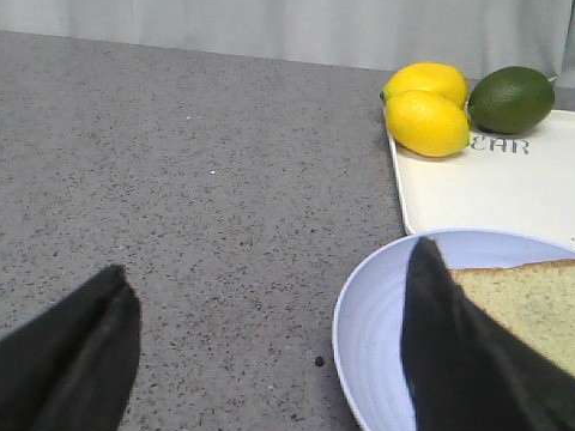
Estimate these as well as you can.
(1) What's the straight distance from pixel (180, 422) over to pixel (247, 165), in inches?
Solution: roughly 10.1 in
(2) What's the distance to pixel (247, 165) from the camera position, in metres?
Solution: Close to 0.518 m.
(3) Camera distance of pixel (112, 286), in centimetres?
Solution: 10.0 cm.
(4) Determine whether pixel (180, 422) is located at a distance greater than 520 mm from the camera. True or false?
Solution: False
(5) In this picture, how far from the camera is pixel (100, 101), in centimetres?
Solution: I'd say 59.5 cm.
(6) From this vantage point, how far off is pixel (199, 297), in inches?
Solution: Somewhere near 15.0 in.
